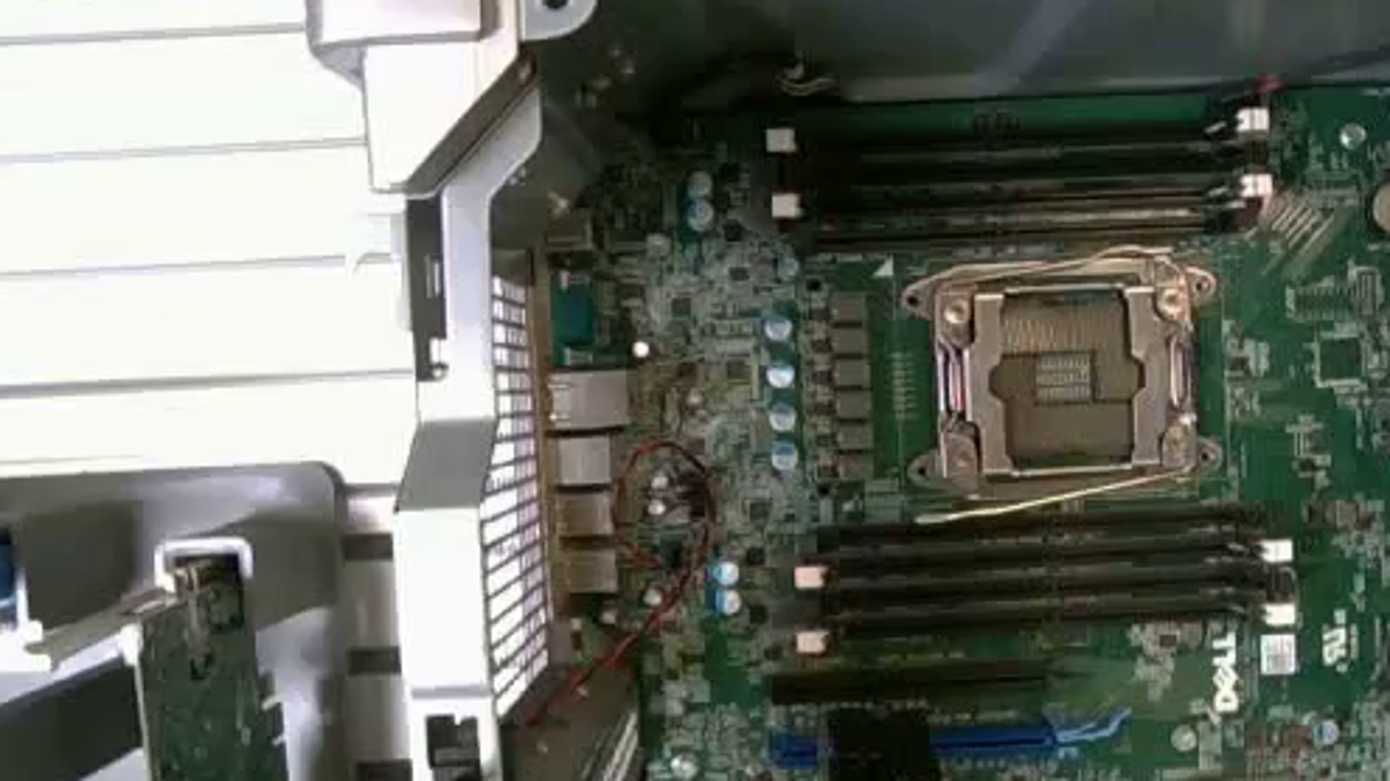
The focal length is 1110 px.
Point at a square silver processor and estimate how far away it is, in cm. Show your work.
Pixel: (1065, 355)
Edges: (939, 386), (1190, 361)
Size in pixels = √((1190 − 939)² + (386 − 361)²) = 252 px
Physical size ≈ 8.1 cm
Depth = focal length × physical size ÷ size in pixels = 1110 × 8.1 ÷ 252 = 35.7 cm
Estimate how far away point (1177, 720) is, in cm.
36.2
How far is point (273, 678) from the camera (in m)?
0.36
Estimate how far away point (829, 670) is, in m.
0.36
